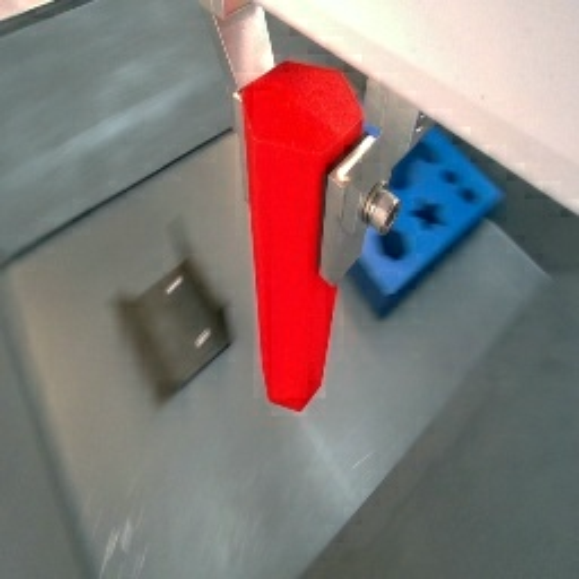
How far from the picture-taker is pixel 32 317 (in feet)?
1.536

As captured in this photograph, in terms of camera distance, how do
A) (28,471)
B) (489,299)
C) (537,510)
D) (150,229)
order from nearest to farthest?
(537,510)
(28,471)
(489,299)
(150,229)

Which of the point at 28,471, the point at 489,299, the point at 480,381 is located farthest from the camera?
the point at 489,299

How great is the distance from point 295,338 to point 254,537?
275 mm

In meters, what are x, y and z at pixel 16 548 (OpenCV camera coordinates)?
(-0.246, 0.180, 0.325)

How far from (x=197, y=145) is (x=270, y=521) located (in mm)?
454

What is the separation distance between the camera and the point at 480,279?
505 mm

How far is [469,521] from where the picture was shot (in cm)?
30.4

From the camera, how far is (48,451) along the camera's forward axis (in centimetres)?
39.8

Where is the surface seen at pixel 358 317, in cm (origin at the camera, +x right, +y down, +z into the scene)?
(10.2, 2.9, 47.6)

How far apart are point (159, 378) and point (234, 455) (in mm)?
109

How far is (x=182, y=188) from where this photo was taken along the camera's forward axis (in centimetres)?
56.8

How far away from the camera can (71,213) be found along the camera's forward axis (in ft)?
1.743

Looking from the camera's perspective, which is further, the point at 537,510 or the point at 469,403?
the point at 469,403

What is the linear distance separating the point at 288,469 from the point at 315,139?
13.46 inches

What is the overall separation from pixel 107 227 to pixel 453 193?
51.4cm

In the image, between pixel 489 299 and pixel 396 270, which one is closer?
pixel 396 270

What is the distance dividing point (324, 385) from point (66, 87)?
493mm

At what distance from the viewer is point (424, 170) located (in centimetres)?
52.4

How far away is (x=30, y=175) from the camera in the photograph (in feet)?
1.664

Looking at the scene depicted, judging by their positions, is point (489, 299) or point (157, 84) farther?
point (157, 84)

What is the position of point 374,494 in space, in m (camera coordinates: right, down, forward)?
(0.099, 0.166, 0.380)

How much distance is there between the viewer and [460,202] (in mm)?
496
